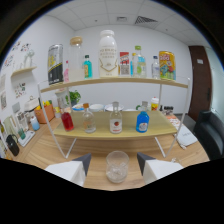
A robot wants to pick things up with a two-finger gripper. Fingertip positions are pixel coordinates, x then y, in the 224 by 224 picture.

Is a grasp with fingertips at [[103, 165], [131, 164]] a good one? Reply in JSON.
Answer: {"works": true}

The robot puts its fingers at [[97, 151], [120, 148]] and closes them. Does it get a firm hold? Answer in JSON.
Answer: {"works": false, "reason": "misses"}

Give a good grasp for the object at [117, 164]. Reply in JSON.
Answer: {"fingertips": [[103, 163], [131, 163]]}

